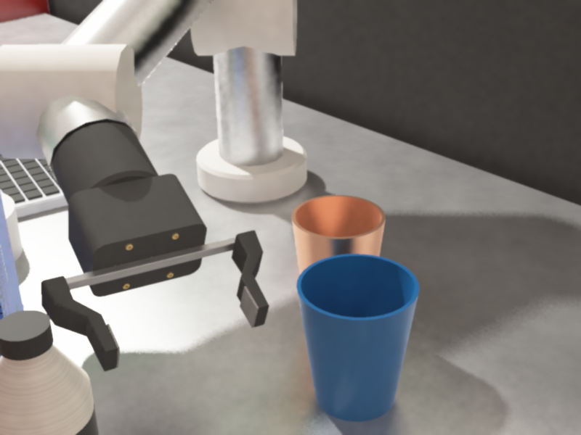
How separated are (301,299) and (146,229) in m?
0.118

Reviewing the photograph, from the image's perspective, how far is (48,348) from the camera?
476 mm

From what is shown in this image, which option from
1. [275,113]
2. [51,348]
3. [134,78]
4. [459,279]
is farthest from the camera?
[275,113]

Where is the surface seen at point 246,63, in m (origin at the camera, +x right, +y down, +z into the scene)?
(-0.046, -0.160, 0.891)

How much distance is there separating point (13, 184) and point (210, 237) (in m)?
0.246

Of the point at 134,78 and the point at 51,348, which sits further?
the point at 134,78

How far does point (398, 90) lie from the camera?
109.4 cm

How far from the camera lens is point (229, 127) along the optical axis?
3.057 feet

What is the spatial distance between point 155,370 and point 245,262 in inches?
5.26

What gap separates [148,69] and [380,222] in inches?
9.83

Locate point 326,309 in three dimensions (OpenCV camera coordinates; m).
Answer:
(0.027, 0.070, 0.654)

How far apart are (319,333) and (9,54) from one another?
338mm

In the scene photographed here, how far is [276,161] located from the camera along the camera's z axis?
0.956 metres

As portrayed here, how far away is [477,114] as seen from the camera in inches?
39.95

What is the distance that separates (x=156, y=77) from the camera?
1.322 m

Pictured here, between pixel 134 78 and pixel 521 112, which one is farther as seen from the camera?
pixel 521 112

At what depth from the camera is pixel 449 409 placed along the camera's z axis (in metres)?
0.641

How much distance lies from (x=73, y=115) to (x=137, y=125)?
0.094 metres

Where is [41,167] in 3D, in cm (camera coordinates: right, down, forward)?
(-28.8, -5.8, 99.5)

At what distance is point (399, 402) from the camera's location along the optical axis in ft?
2.131

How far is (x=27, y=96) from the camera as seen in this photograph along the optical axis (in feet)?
2.211

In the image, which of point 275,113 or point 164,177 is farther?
point 275,113

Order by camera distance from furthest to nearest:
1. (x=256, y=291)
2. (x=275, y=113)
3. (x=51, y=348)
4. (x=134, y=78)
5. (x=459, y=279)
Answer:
(x=275, y=113) → (x=459, y=279) → (x=134, y=78) → (x=256, y=291) → (x=51, y=348)
